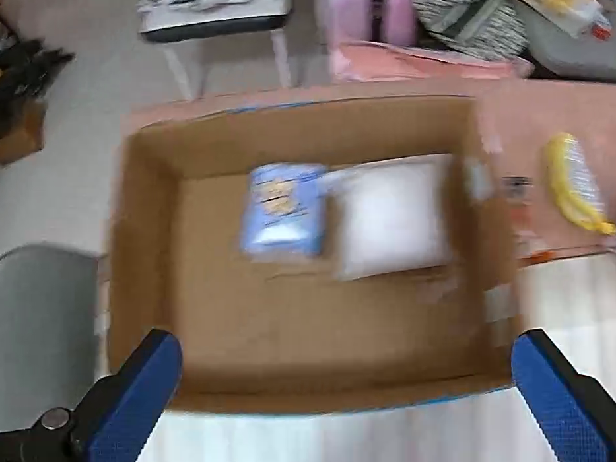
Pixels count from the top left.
the blue tissue pack width:
0.083 m
the blue tissue pack near [284, 201] to the cardboard box near [274, 338] dist:
0.142 m
